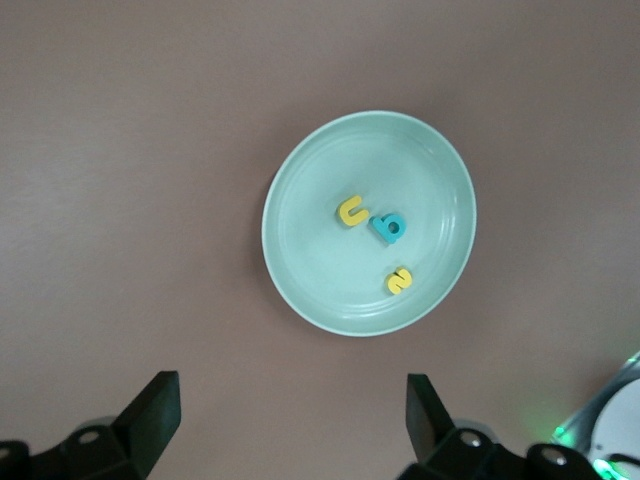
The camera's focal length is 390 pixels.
[request] Along the viewing direction, how far away is the green plate located at (320, 271)?
[reply] The camera depth at the green plate located at (320, 271) is 13.9 inches.
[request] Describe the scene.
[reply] A pale green plate sits on a plain brownish surface, holding three small letter-shaped pieces, two yellow and one blue. Black gripper fingers reach in from the bottom edge. At the lower right is part of a white and grey device with glowing green light.
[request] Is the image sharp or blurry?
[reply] The image is fairly sharp, with soft, slightly dim lighting.
[request] depth check: the spot at (455, 209) beyond the spot at (86, 237)? (yes/no)
[reply] yes
